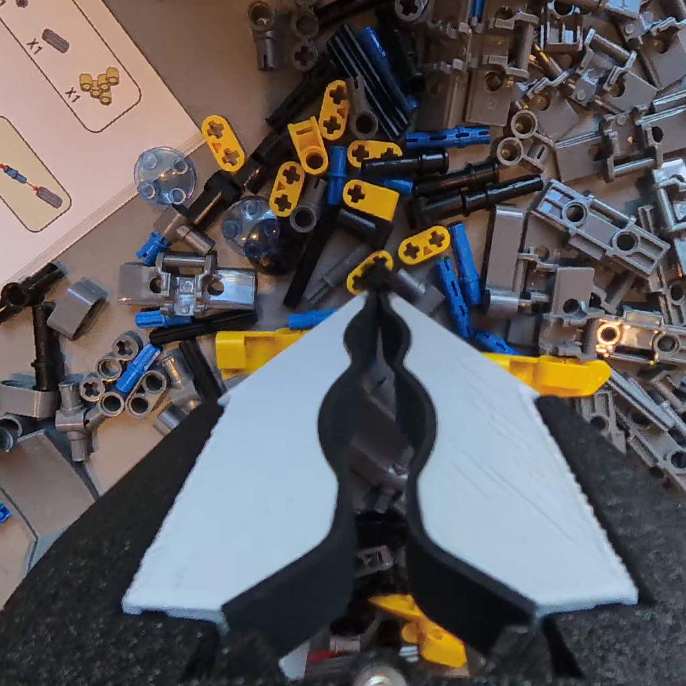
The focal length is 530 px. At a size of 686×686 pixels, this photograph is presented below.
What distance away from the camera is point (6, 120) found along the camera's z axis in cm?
15.4

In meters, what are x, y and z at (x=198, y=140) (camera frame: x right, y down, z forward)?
(-0.039, -0.056, 0.154)

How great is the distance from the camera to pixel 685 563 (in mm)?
65

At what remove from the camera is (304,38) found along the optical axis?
0.15 metres

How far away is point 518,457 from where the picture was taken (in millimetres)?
82

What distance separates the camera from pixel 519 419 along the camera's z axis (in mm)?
90

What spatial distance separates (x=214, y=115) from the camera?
150 millimetres

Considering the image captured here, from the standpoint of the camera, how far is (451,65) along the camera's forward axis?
139mm

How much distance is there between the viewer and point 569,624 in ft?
0.20

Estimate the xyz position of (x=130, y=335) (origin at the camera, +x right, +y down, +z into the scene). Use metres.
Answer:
(-0.060, -0.002, 0.161)

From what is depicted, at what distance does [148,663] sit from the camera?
0.06 meters
